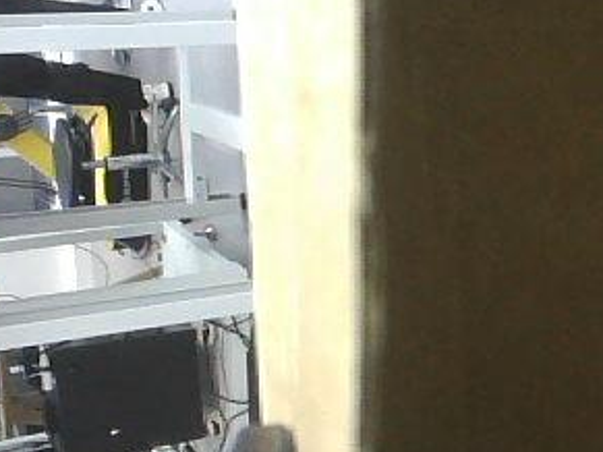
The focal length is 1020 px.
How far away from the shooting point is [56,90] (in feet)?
10.609

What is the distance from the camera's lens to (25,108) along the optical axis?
11.740 feet

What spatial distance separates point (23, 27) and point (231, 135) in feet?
3.073

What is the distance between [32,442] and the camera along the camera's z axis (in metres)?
2.751

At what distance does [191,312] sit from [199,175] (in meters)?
0.958

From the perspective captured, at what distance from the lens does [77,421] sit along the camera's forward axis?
2.577 m

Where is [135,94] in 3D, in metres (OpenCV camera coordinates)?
(-0.547, -0.435, 3.377)

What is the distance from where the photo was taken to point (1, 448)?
2724 millimetres

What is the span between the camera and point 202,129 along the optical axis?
9.252ft

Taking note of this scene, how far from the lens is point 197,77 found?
2930 millimetres

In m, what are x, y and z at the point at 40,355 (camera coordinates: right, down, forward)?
(-0.660, 0.328, 2.593)

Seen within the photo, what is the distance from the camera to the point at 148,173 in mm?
3407

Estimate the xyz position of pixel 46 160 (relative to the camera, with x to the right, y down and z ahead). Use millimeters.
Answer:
(-888, -228, 3569)

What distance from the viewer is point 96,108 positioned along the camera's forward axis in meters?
3.389

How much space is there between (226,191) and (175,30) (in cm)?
110.3

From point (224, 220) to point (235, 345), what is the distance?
1.376 feet
